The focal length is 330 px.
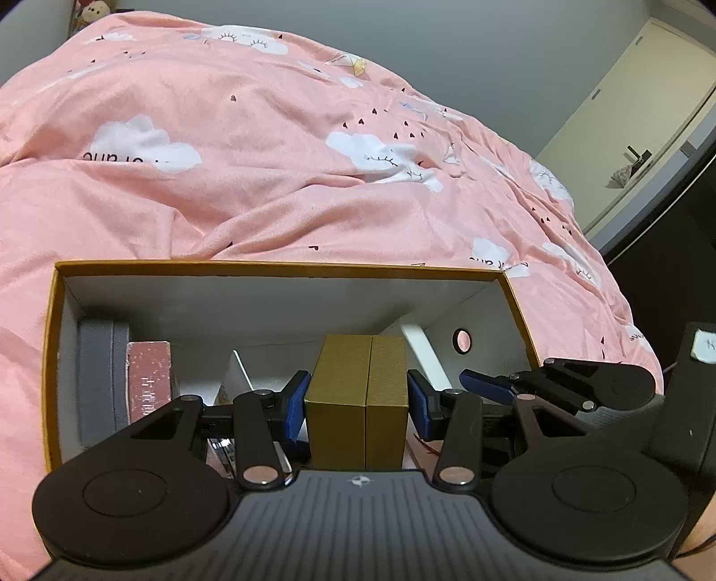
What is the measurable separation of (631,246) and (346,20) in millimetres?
2209

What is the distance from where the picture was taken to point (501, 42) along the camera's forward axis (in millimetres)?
1493

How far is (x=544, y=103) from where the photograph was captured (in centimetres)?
185.1

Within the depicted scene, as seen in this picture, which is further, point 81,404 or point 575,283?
point 575,283

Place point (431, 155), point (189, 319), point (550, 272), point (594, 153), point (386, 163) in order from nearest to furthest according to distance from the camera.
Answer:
point (189, 319) < point (386, 163) < point (550, 272) < point (431, 155) < point (594, 153)

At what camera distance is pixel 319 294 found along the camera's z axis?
0.202m

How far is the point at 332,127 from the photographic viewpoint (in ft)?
1.556

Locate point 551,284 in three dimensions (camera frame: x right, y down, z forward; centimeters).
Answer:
(34.9, -2.6, 53.8)

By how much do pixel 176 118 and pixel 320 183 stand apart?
19.6 cm

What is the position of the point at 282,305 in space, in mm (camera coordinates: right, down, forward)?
(-47, 4, 201)

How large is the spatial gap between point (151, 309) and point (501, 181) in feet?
2.891

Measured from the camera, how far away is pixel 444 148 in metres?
0.699

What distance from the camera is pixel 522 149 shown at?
7.253ft

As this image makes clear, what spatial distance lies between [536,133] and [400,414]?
2723 mm

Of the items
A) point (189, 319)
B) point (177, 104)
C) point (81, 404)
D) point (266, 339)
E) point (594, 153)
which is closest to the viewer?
point (81, 404)

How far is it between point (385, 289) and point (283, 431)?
5.35 inches

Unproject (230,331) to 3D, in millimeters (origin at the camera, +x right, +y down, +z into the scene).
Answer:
(-89, 23, 219)

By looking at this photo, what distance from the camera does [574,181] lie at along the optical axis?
1.926m

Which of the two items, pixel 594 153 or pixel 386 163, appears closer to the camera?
pixel 386 163

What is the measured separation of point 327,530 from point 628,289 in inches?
92.95

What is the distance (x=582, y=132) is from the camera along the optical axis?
183.1 centimetres

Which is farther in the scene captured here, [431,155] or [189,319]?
[431,155]

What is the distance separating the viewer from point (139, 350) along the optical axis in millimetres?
141
